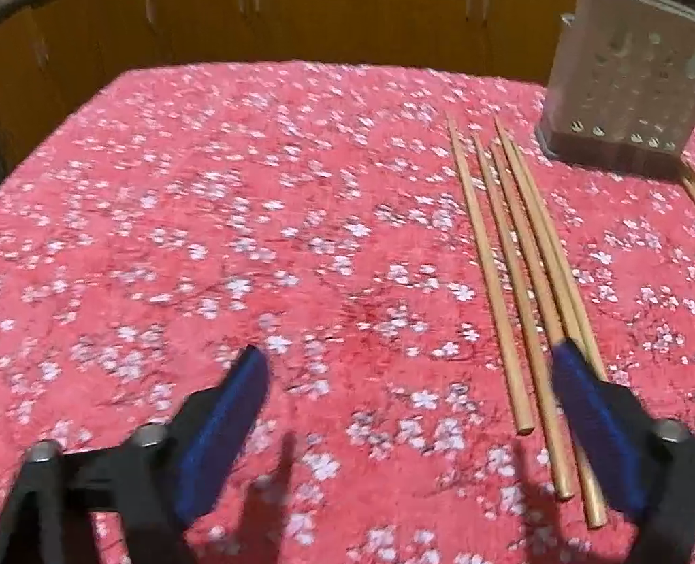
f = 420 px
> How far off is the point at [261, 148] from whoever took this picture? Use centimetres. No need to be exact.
Approx. 30 centimetres
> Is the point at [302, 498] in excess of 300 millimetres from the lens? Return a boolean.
False
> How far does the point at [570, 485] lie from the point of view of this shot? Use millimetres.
Approx. 137 millimetres
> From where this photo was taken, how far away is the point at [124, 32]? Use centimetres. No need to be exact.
Approx. 123 centimetres
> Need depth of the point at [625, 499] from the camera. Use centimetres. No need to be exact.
Approx. 6 centimetres
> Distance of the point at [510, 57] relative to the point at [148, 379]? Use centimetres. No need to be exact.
Approx. 146 centimetres
